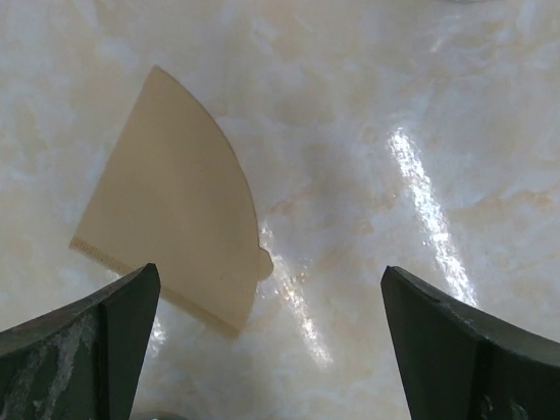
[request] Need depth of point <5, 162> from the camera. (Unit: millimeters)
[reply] 236 mm
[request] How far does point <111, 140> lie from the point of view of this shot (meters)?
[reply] 0.227 m
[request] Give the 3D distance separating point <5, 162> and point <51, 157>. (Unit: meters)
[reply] 0.030 m
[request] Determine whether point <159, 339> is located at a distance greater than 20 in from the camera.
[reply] No
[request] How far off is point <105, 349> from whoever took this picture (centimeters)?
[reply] 10.0 cm
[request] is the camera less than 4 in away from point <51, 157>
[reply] No
